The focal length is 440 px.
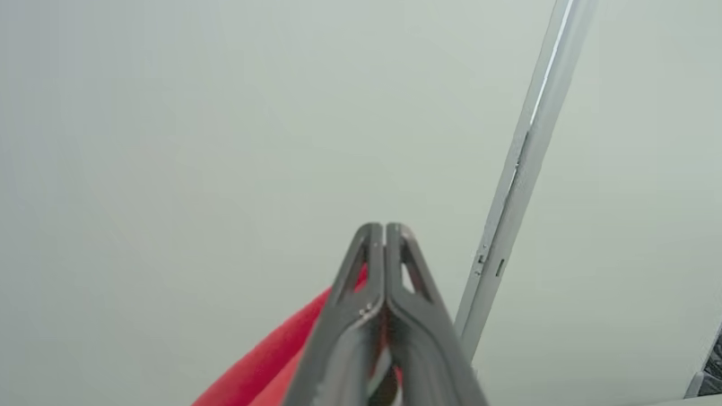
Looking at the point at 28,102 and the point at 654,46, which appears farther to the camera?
the point at 654,46

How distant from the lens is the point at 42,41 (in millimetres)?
444

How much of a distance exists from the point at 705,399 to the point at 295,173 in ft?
2.915

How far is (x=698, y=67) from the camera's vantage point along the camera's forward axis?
89.6cm

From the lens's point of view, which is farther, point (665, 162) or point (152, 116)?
point (665, 162)

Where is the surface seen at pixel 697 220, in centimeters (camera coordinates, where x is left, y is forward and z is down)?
(-83.9, 105.1, 4.2)

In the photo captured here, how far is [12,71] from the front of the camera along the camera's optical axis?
0.439 meters

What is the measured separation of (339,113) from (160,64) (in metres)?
0.224

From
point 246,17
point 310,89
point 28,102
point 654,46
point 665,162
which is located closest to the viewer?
point 28,102

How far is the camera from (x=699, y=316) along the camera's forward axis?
119.3 centimetres

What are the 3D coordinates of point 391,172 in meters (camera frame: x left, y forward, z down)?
(-0.048, 0.658, -0.046)

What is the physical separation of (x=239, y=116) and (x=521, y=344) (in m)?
0.719

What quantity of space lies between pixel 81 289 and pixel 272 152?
0.925ft

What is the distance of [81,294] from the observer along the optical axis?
0.521 metres

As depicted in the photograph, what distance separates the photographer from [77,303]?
52.2 cm

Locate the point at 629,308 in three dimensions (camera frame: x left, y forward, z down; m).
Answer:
(-0.650, 1.026, 0.255)

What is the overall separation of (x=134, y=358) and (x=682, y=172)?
113.7cm

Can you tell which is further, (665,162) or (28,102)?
(665,162)

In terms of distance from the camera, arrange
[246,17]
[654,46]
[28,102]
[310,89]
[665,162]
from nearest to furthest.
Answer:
[28,102] < [246,17] < [310,89] < [654,46] < [665,162]

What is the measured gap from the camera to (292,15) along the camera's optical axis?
54.2 cm

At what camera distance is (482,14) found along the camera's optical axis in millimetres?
655

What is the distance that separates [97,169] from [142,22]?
170 mm

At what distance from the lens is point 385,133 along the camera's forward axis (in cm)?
63.7
